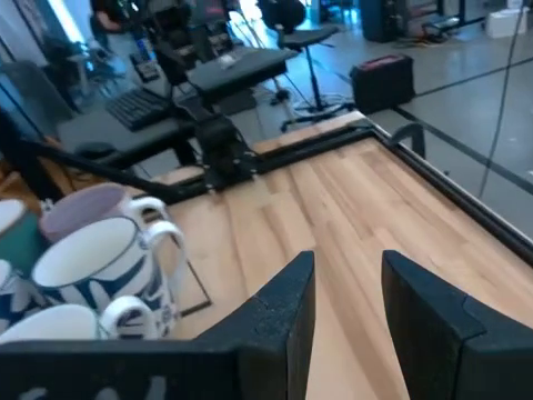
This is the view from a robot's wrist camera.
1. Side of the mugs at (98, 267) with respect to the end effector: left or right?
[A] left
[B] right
[A]
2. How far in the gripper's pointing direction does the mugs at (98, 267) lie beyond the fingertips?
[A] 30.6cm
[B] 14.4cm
[B]
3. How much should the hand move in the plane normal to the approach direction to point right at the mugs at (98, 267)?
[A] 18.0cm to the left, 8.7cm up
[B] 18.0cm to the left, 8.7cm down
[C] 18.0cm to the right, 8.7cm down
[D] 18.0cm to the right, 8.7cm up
[B]
